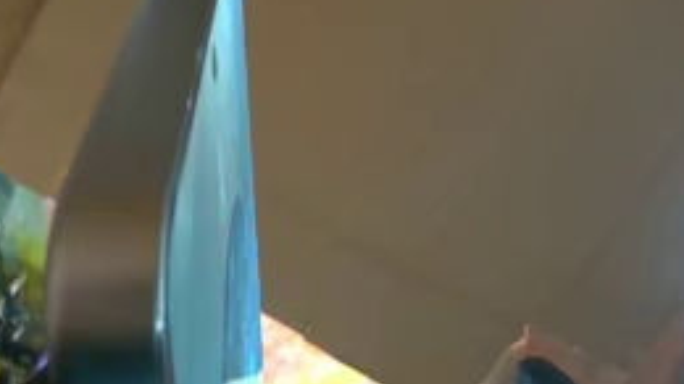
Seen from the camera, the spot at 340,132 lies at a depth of 91.3 cm.
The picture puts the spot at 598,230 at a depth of 96.9 cm.
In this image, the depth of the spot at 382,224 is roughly 96.2 cm.
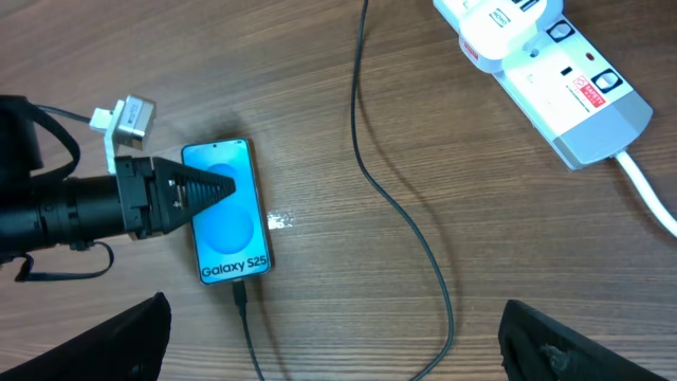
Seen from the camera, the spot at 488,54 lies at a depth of 26.5 cm.
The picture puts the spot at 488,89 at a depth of 30.9 cm.
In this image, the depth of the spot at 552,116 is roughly 26.8 cm.
